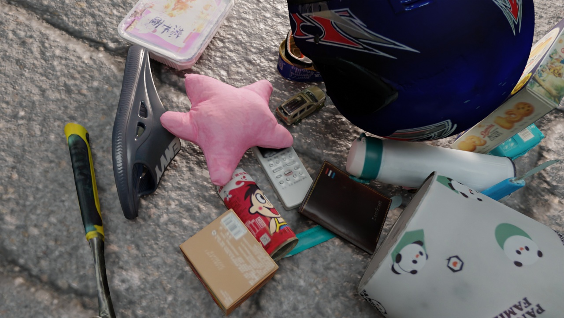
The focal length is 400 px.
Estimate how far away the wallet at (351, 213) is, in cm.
58.9
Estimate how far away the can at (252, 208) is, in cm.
55.7
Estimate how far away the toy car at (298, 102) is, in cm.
66.4
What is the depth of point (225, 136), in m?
0.548
